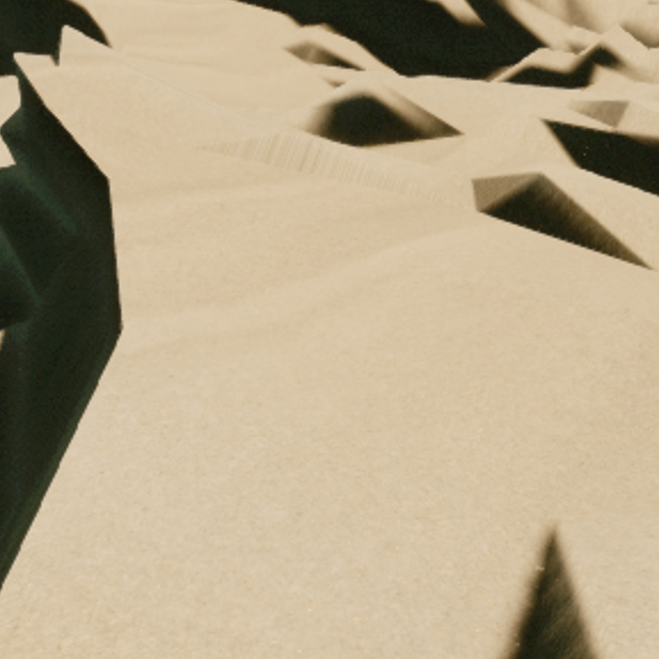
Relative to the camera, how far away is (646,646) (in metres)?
0.95

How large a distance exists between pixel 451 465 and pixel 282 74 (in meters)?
7.92

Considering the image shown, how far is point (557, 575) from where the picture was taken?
1293 millimetres

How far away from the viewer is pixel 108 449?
1.55 m

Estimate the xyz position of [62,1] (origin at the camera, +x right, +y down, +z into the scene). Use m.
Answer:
(-3.37, -4.15, 8.74)

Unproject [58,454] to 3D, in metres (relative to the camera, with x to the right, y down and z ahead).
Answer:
(-0.87, 0.40, 2.24)

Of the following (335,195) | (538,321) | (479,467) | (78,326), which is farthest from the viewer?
(335,195)

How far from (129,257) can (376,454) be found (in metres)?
1.42

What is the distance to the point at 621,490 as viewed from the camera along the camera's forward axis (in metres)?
1.64

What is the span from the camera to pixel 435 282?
2810 mm

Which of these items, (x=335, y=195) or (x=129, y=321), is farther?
(x=335, y=195)

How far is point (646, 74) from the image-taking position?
7159 millimetres

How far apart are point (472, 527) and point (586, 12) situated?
836 centimetres

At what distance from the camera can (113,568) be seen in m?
1.21

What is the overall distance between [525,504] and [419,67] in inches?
333

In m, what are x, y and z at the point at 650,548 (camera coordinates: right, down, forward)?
(0.51, 0.36, 1.31)

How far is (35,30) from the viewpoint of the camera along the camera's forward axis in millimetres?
9424

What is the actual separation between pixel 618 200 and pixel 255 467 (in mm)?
2774

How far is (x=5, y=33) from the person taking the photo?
1040 cm

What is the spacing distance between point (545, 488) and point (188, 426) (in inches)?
30.6

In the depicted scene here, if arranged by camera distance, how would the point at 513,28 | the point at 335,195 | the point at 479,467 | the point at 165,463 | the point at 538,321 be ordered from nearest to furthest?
the point at 165,463 < the point at 479,467 < the point at 538,321 < the point at 335,195 < the point at 513,28

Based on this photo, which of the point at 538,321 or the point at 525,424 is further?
the point at 538,321

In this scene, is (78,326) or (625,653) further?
(78,326)
